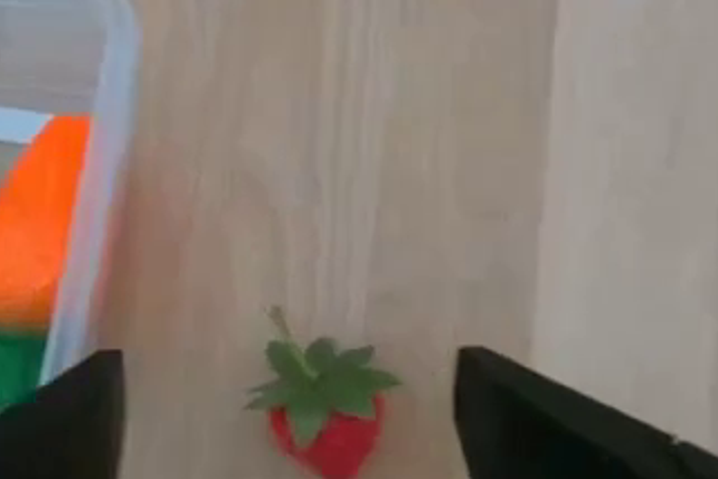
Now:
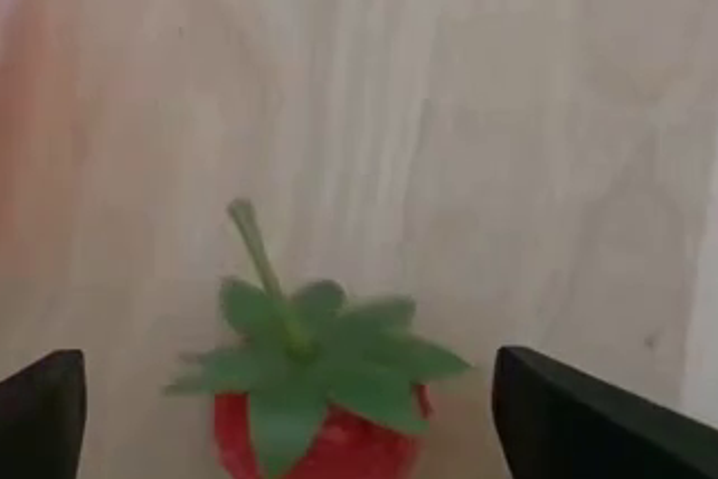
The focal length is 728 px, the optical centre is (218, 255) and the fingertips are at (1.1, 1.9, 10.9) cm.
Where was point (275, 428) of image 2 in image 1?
[302, 424]
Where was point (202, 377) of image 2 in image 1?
[262, 399]
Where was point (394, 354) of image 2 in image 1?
[362, 378]
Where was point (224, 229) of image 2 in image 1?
[265, 319]
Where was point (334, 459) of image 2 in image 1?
[334, 438]
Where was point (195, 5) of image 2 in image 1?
[231, 179]
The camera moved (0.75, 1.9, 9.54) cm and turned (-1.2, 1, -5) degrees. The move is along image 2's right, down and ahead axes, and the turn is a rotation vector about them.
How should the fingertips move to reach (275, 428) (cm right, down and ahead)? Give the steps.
Match in image 1: (302, 424)
Lens distortion: small
Corrected for the turn = (302, 424) rotated by (1.2, -1, 5) degrees = (275, 414)
Disparity in y = 414 - 428 = -14 px
Pixels from centre = 414 - 255 = 159 px
Depth = (focal length · move down - pixels from centre · move ahead) / disparity = (728 · 1.9 - 159 · 9.54) / (-14) = (1383.2 - 1516.86) / (-14) = -133.66 / (-14) = 9.5 cm
Right of the camera = (x - centre x) · depth / focal length = (275 - 218) · 9.5 / 728 = 0.7 cm
Down from the camera = (y - centre y) · depth / focal length = (428 - 255) · 9.5 / 728 = 2.3 cm
From the fingertips = (right, down, depth) - fingertips = (0.7, 2.3, 9.5) - (1.1, 1.9, 10.9) = (-0.4, 0.4, -1.4) cm
Between the fingers? yes
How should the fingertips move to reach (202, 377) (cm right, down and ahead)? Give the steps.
Match in image 1: (262, 399)
Lens distortion: small
Corrected for the turn = (262, 399) rotated by (1.2, -1, 5) degrees = (237, 386)
Disparity in x = 237 - 202 = 35 px
Pixels from centre = 237 - 218 = 19 px
Depth = (focal length · move right - pixels from centre · move ahead) / disparity = (728 · 0.75 - 19 · 9.54) / 35 = (546 - 181.26) / 35 = 364.74 / 35 = 10.4 cm
Right of the camera = (x - centre x) · depth / focal length = (202 - 218) · 10.4 / 728 = -0.2 cm
Down from the camera = (y - centre y) · depth / focal length = (377 - 255) · 10.4 / 728 = 1.7 cm
From the fingertips = (right, down, depth) - fingertips = (-0.2, 1.7, 10.4) - (1.1, 1.9, 10.9) = (-1.3, -0.2, -0.5) cm
Between the fingers? yes
